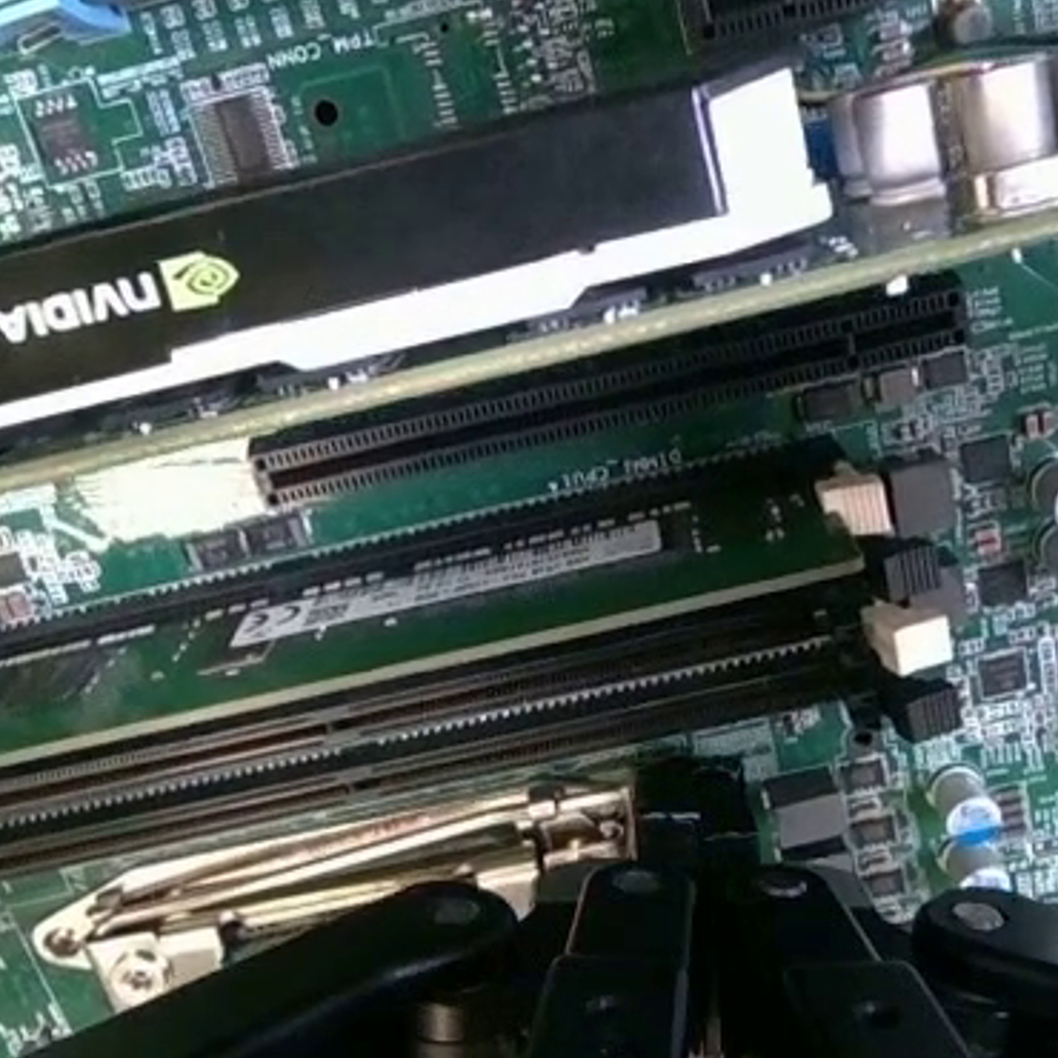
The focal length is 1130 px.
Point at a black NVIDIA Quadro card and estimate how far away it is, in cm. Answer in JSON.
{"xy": [481, 230], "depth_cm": 7.0}
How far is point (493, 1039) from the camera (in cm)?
9.7
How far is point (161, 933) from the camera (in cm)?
16.6
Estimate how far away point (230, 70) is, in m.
0.13
